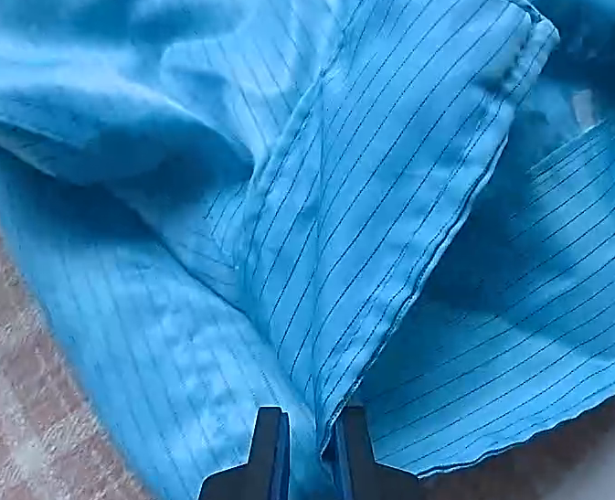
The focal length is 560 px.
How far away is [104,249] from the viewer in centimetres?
15.5

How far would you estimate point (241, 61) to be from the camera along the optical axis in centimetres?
15.9

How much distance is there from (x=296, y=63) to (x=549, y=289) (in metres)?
0.100

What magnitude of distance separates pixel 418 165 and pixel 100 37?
4.13 inches

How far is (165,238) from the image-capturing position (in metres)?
0.157

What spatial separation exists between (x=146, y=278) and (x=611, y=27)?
175mm

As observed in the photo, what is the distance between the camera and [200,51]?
0.160 m

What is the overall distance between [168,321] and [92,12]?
98 millimetres

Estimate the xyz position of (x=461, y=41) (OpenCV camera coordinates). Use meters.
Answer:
(0.037, -0.050, 0.126)

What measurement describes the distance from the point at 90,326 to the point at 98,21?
92 mm

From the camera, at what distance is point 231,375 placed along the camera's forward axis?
14.2 cm

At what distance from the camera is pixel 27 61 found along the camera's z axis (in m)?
0.140

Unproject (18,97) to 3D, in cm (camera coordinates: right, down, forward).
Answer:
(-7.6, -4.1, 13.1)

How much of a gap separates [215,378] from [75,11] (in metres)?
0.118

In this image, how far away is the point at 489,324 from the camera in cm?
15.7

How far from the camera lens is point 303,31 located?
0.520 ft

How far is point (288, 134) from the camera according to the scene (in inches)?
5.96

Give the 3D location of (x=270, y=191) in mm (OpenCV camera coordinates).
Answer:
(-10, -15, 148)
